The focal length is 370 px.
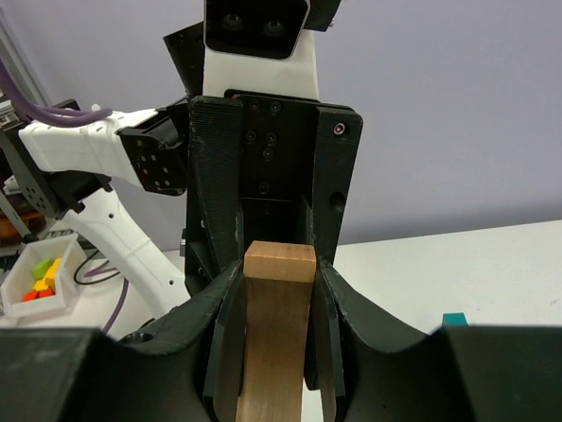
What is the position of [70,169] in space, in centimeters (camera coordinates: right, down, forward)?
(-22.8, -4.4, 39.9)

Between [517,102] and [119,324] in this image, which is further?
[119,324]

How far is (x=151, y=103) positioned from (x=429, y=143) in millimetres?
518

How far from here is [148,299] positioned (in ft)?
1.68

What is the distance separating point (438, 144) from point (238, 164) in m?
0.62

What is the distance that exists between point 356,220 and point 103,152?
1.866 feet

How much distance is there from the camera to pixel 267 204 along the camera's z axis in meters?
0.19

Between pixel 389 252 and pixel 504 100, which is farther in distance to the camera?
pixel 389 252

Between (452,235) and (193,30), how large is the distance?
2.228 feet

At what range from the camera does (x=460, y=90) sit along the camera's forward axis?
63.4 cm

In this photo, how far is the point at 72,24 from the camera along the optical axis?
610 mm

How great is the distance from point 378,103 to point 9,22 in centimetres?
63.5

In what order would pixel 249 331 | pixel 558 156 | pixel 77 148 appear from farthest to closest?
pixel 558 156 > pixel 77 148 > pixel 249 331

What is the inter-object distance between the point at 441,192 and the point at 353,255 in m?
0.22

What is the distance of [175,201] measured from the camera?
2.607 ft

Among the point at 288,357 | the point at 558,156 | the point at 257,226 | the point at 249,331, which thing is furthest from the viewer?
the point at 558,156

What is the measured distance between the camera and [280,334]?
132 millimetres

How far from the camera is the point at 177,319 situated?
3.34 inches

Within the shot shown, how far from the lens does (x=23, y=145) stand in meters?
0.39

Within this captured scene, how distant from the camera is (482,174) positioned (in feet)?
2.39

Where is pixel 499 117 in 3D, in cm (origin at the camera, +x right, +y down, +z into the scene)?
(38.7, -16.5, 66.0)

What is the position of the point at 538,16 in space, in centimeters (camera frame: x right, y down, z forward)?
(39.2, -29.5, 56.6)

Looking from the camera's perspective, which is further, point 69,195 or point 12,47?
point 12,47
